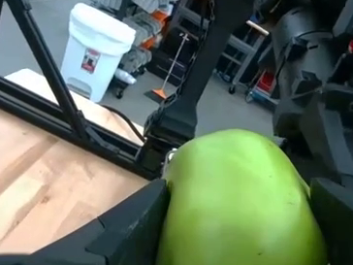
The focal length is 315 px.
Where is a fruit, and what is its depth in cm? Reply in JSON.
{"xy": [241, 214], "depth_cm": 8.2}
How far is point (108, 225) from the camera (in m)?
0.070
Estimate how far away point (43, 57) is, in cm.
52.8
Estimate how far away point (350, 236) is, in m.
0.079
